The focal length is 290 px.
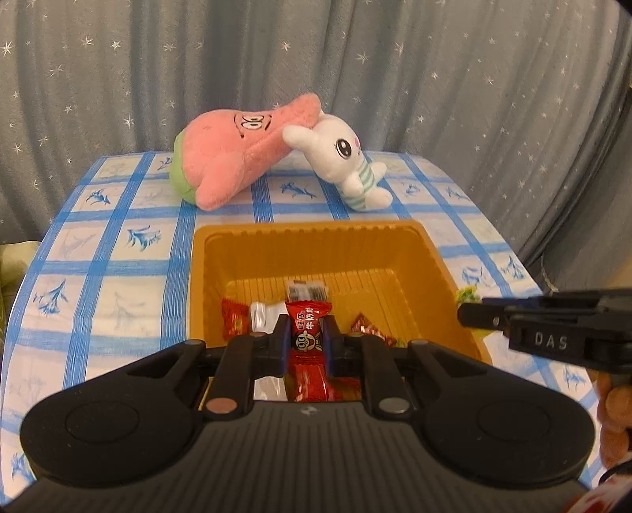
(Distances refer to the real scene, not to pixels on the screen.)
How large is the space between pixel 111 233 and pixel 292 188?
301 millimetres

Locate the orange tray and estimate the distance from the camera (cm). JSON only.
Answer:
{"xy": [316, 236], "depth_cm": 32.5}

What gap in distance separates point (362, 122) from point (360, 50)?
0.169m

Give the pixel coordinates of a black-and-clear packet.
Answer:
(306, 291)

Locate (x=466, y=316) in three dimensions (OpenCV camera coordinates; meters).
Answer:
(0.115, 0.049, 0.189)

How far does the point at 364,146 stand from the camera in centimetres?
65.1

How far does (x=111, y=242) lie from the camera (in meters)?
0.346

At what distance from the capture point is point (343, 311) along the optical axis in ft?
1.075

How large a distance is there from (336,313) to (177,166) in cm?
28.9

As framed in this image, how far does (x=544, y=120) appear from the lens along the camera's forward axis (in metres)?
0.700

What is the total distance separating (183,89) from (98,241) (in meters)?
0.365

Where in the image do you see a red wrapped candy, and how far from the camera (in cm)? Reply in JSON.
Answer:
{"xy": [309, 335], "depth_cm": 14.3}

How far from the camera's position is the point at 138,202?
0.413 m

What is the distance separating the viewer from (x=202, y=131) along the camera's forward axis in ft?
1.197

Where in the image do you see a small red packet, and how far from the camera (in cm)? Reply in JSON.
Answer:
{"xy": [234, 321], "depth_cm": 27.5}

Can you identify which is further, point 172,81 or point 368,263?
point 172,81

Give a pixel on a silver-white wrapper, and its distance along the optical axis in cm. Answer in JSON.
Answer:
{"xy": [262, 317], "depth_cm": 28.5}

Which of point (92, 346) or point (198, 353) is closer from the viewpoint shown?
point (198, 353)

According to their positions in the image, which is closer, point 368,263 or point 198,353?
point 198,353

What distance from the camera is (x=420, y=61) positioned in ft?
1.842

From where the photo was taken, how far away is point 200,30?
42.9 cm

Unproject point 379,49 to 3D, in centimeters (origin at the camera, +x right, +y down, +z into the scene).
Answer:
(14.7, -41.7, 49.7)
